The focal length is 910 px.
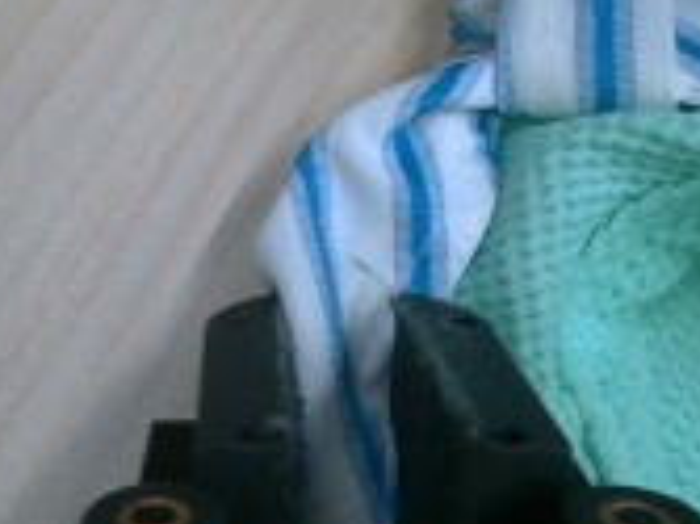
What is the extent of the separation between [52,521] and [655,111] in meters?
0.087

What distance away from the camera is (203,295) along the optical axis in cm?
12.0

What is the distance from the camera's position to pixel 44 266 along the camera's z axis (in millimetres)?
118

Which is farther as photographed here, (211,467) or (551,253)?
(551,253)

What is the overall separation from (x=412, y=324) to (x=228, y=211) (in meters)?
0.044

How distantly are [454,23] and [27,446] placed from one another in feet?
0.273

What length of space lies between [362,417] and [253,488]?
2.3 centimetres

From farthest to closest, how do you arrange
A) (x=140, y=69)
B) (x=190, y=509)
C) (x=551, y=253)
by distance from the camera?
1. (x=140, y=69)
2. (x=551, y=253)
3. (x=190, y=509)

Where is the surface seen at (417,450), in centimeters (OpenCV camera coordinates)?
(0.6, 1.7, 8.1)

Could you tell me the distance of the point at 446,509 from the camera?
73 mm

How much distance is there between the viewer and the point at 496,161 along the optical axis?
4.61 inches

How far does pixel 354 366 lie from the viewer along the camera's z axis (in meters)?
0.094

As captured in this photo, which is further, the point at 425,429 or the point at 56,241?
the point at 56,241

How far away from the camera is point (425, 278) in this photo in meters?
0.102

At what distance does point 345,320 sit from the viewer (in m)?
0.095

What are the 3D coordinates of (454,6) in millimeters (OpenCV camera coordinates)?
(15, -36, 135)

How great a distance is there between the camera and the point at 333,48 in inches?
5.36

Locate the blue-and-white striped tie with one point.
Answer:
(337, 266)
